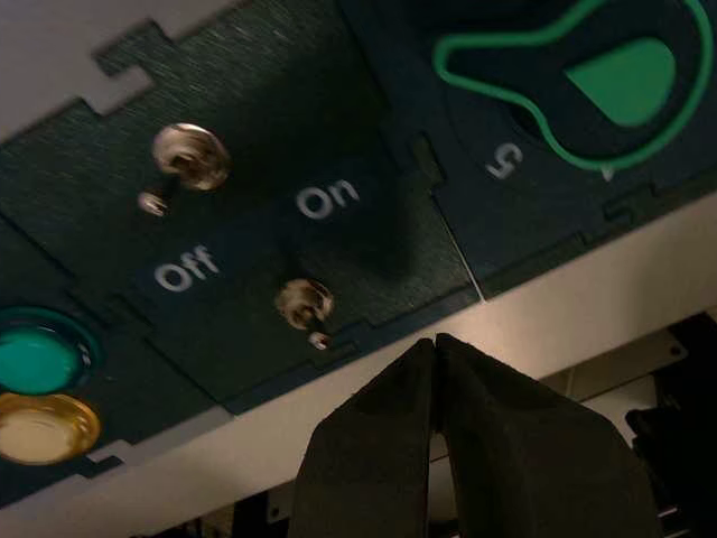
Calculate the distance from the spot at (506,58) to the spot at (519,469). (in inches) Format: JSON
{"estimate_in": 3.6}

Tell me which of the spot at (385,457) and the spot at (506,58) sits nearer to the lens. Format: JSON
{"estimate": "spot at (385,457)"}

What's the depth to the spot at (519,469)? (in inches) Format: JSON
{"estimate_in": 2.7}

